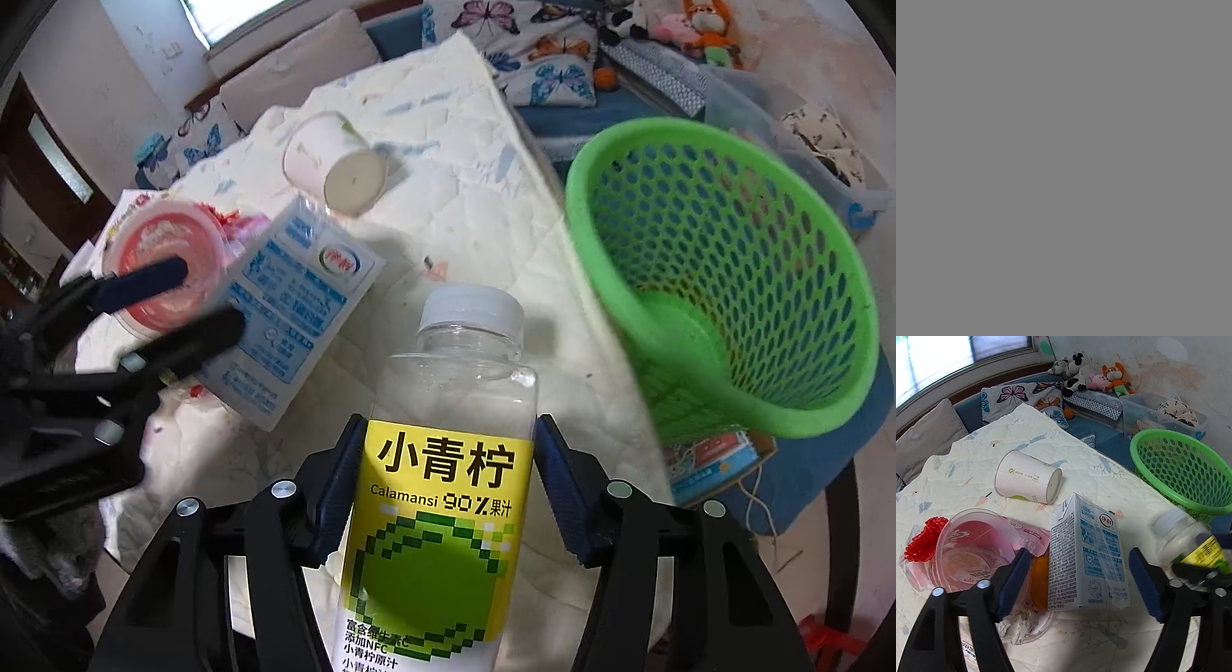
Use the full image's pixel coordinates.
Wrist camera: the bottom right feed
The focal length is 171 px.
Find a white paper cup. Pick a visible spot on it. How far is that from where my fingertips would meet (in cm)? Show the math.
Where the fingertips would meet: at (1077, 550), depth ≈ 13.1 cm
White paper cup: at (1029, 481), depth ≈ 21.7 cm
Ahead = object depth - fingertip depth = 21.7 - 13.1 = 8.6 cm
Right of the fingertips ≈ -6.4 cm
Down from the fingertips ≈ -6.7 cm
Total distance = √(ahead² + right² + down²) = √(8.6² + (-6.4)² + (-6.7)²) = 12.6 cm
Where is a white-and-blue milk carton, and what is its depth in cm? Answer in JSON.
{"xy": [1088, 558], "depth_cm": 13.2}
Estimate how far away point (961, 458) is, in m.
0.367
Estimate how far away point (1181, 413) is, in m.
0.628
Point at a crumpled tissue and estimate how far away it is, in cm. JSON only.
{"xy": [1017, 625], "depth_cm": 11.2}
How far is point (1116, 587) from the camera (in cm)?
13.3
